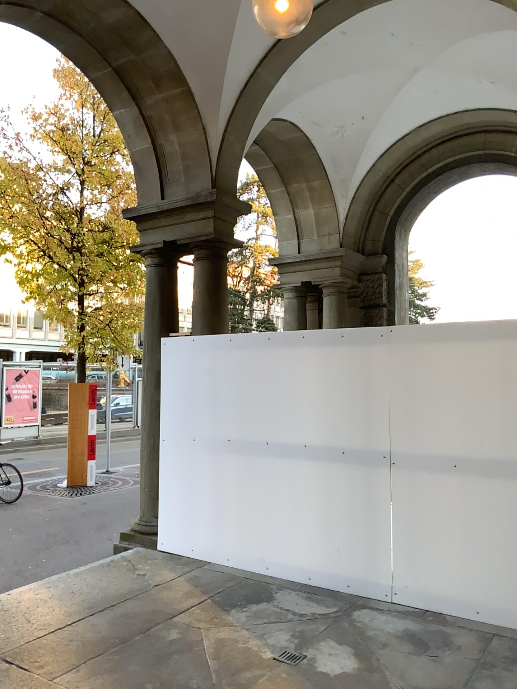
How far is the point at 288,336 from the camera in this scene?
4965mm

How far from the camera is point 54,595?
4422 mm

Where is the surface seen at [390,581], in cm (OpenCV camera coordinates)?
(101, 185, 432)

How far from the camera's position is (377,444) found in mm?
4480

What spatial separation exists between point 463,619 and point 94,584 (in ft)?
9.28

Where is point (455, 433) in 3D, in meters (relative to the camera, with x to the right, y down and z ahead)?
(1.44, 0.70, 4.16)

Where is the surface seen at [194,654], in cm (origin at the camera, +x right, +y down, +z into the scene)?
(-38, 191, 344)

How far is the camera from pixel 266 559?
4887 millimetres

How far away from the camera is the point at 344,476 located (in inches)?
181

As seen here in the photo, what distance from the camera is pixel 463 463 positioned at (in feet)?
13.5

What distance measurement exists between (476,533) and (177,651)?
2161 mm

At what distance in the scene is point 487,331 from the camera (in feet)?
13.5

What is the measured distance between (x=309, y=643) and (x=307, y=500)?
1314 mm

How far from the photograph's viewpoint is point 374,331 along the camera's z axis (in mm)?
4590

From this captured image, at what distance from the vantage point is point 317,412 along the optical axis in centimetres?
479
